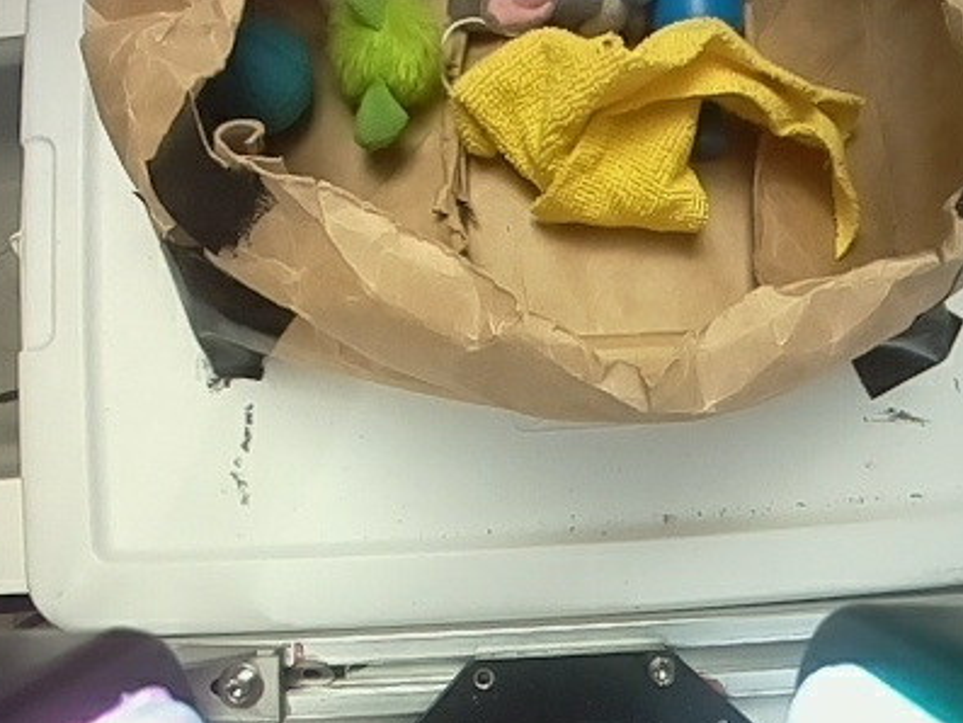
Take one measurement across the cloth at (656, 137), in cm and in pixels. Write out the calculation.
True size ≈ 6.2 cm
Endpoints: (646, 228), (669, 26)
Size in the image = √((669 - 646)² + (228 - 26)²) = 203 px
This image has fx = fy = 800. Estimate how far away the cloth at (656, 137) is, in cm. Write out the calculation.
Distance from the camera = focal length × true size / size in the image = 800 × 6.2 / 203 = 24.4 cm
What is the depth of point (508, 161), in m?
0.29
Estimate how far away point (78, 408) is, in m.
0.29
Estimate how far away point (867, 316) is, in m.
0.17
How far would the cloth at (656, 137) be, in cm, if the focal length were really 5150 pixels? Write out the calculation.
Distance from the camera = focal length × true size / size in the image = 5150 × 6.2 / 203 = 157.3 cm
